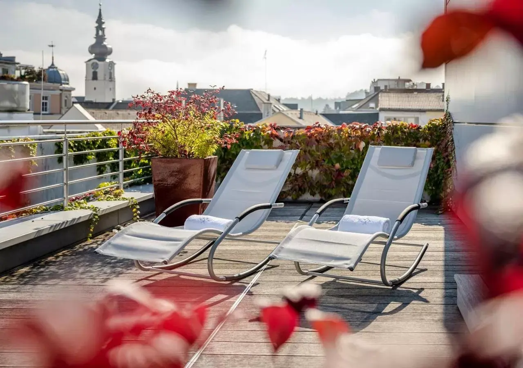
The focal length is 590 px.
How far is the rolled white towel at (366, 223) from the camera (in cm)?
397.1
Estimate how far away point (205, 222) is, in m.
4.25
